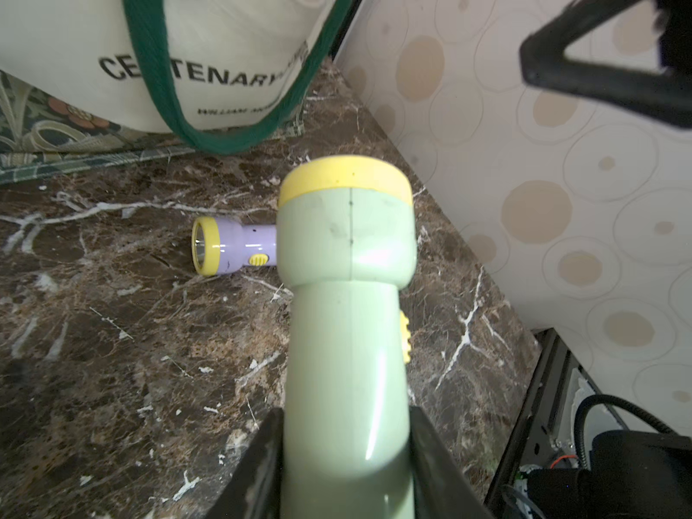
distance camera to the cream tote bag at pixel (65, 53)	15.6 centimetres.
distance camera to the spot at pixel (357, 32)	63.3 centimetres.
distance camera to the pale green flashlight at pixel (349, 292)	7.6 centimetres.
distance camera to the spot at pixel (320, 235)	7.7 centimetres.
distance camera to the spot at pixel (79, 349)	18.6 centimetres.
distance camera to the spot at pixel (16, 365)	16.8 centimetres.
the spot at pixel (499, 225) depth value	55.5 centimetres.
